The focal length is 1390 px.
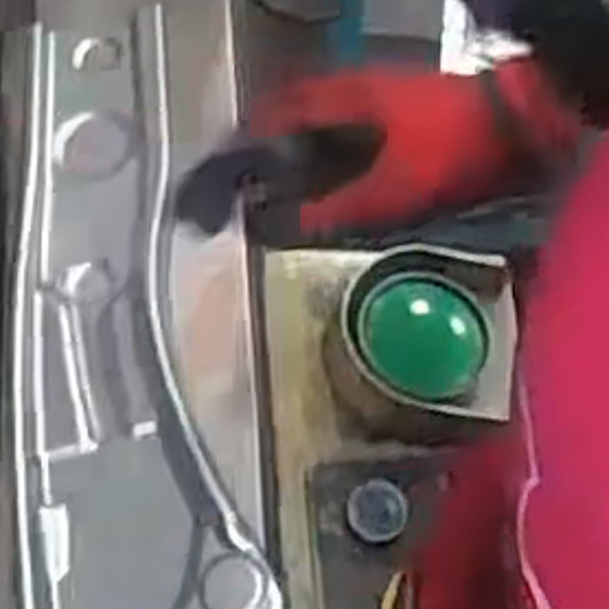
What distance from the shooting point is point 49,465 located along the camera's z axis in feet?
2.152

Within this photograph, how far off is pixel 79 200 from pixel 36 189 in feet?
0.078

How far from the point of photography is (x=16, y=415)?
670mm

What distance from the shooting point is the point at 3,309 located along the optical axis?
27.64 inches

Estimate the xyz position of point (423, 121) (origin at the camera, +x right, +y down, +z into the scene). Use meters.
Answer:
(0.047, -0.073, 0.549)

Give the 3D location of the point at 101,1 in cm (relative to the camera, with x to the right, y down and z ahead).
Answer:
(-12.5, -18.8, 86.6)

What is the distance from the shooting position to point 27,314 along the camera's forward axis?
0.701 meters

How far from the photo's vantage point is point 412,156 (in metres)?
0.544

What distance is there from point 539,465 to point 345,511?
0.363m

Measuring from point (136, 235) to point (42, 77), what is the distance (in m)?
0.108

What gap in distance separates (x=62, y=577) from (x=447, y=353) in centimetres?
24.9

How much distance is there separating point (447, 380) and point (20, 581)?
26.1cm

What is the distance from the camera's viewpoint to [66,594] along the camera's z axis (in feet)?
2.066

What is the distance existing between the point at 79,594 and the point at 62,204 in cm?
20.7

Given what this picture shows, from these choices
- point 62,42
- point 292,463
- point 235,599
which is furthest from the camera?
point 62,42

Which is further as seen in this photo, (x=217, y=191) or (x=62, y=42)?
(x=62, y=42)

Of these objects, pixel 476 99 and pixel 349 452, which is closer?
pixel 476 99

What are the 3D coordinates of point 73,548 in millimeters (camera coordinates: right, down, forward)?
(-104, 111, 639)

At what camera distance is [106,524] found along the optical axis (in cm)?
64.3

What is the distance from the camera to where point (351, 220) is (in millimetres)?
548

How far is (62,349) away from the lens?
27.14 inches

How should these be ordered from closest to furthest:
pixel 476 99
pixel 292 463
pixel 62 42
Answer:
pixel 476 99 < pixel 292 463 < pixel 62 42
